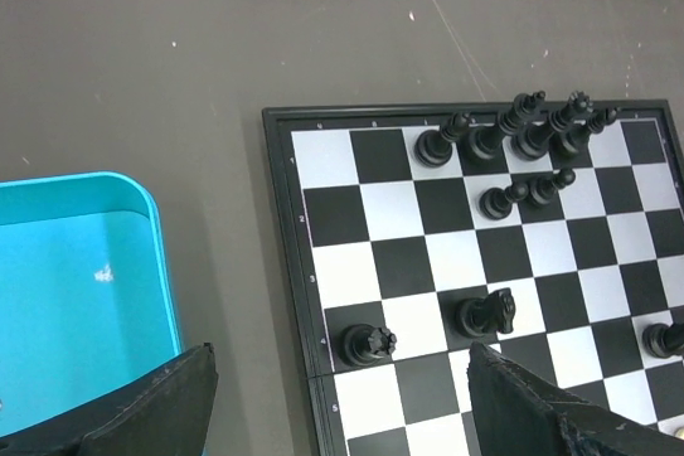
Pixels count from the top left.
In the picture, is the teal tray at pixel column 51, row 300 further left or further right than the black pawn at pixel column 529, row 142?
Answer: left
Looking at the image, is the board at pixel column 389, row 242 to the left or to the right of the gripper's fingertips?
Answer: right
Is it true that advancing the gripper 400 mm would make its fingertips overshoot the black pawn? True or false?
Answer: True.
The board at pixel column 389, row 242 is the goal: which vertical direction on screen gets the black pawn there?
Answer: down
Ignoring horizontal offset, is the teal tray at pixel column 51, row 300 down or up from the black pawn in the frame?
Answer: down
